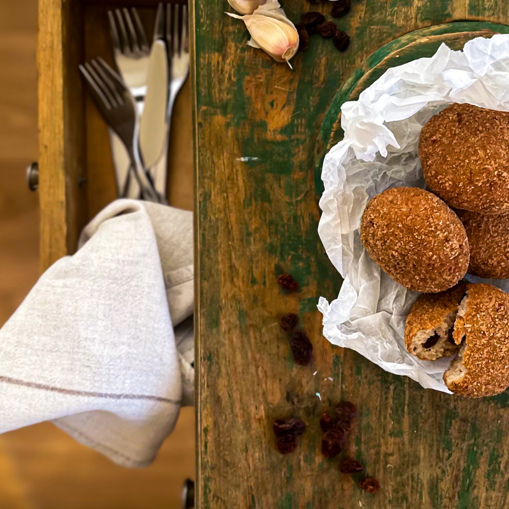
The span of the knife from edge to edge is 0.02 metres.
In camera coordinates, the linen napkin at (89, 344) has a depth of 0.53 metres.
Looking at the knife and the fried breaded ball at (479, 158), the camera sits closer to the fried breaded ball.
